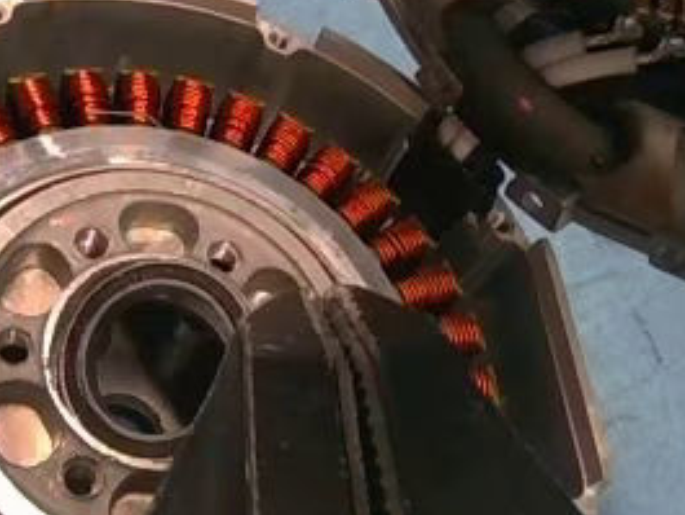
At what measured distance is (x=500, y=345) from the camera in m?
0.122

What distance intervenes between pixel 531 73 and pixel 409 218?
0.99 inches

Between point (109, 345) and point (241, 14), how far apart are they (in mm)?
43

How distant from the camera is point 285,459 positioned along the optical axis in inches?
2.76

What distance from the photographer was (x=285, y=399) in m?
0.076

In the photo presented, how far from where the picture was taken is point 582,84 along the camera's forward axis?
0.350 ft

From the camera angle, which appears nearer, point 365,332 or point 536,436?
point 365,332

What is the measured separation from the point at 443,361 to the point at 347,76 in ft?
0.169

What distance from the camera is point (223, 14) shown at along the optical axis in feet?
0.398

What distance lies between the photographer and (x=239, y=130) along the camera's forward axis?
121mm

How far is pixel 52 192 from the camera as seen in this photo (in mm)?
106

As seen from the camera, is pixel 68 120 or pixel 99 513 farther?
pixel 68 120

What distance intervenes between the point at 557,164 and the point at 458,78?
0.015 metres

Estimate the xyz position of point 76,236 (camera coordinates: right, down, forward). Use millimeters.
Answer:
(-27, -2, 104)

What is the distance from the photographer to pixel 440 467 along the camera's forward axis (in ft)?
0.234

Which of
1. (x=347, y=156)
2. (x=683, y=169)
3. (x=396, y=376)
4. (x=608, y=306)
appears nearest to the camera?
(x=396, y=376)

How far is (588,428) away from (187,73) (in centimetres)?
6.1

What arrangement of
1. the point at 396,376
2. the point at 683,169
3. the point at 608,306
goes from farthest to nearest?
the point at 608,306 → the point at 683,169 → the point at 396,376

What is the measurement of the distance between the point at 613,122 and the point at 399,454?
0.049 meters

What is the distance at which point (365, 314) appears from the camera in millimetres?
90

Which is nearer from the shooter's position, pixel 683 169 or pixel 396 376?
pixel 396 376

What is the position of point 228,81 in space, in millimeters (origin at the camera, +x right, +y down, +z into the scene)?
(-14, -22, 125)

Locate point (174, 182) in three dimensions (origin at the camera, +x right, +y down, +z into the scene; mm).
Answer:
(-18, -8, 112)
